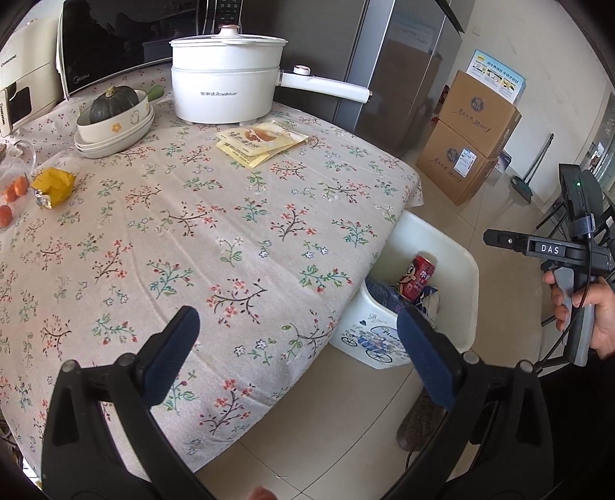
Query: Quick check: how far is the spot at pixel [279, 236] from the spot at pixel [262, 408]? I need it in cm. Digits only.
Result: 18.0
Query: Say which is more distant from the camera: the spot at pixel [296, 335] or the spot at pixel [431, 370].
Result: spot at pixel [296, 335]
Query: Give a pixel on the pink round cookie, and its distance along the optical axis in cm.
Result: can't see any pink round cookie
Query: What distance is the table @ [230, 230] from the camera at? I need it in cm. Digits only.
Result: 25.3
